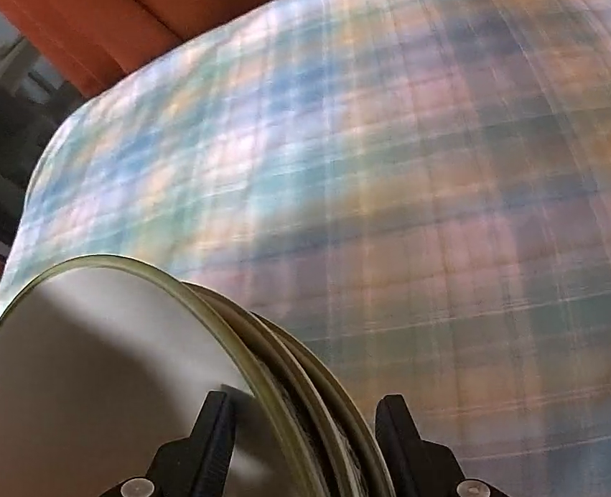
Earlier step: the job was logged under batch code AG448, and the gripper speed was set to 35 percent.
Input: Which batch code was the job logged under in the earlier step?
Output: The job was logged under batch code AG448.
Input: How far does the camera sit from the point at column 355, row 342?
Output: About 9.3 inches
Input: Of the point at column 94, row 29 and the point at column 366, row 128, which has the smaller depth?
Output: The point at column 366, row 128
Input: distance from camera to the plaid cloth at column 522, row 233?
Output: About 8.8 inches
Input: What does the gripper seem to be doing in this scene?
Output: Grasping or placing round, plate-like items
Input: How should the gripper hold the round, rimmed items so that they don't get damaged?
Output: Grip them gently but firmly by their rims, and keep them from knocking together or dropping.
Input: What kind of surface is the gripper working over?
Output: It is working over a surface covered with a pastel plaid cloth.
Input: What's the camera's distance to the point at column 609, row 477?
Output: About 5.8 inches
